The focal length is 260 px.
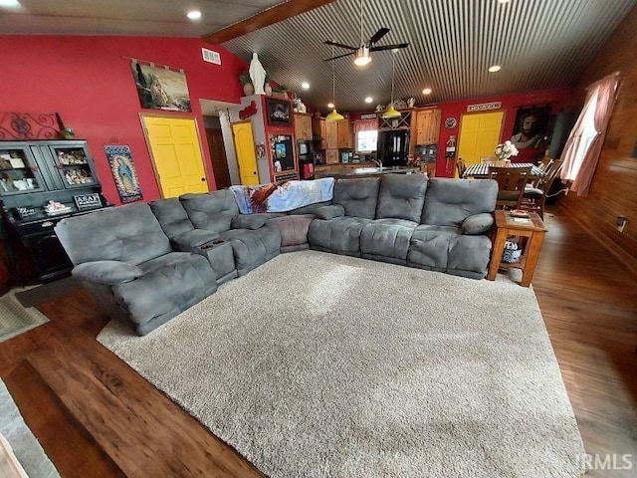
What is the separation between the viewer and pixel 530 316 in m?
1.96

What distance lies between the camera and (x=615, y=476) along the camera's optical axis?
1050 mm

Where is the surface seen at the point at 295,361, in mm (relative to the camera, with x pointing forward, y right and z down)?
(1664, -152, 799)

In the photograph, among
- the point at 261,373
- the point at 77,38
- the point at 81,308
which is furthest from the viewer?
the point at 77,38

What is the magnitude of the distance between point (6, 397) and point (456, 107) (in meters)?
8.81

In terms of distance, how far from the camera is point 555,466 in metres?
1.07

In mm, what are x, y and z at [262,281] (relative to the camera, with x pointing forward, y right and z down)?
(2701, -593, 446)

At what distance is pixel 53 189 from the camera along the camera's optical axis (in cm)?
305

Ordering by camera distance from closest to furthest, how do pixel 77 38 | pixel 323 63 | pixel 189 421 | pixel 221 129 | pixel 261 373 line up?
1. pixel 189 421
2. pixel 261 373
3. pixel 77 38
4. pixel 323 63
5. pixel 221 129

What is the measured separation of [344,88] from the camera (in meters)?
6.77

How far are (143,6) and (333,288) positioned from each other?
4.00 meters

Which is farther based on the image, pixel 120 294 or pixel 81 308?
pixel 81 308

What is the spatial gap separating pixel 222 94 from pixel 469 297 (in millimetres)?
5647

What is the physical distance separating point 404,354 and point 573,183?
4.89 m

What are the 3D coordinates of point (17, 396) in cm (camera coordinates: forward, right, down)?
(156, -184, 96)

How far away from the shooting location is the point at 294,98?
6.84m

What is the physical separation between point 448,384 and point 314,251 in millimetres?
2217

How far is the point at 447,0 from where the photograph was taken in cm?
362

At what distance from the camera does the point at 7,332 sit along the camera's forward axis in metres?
2.18

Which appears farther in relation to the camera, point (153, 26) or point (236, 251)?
point (153, 26)

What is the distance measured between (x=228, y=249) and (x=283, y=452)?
1872 millimetres

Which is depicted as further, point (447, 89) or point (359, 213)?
point (447, 89)

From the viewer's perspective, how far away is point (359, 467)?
110 centimetres
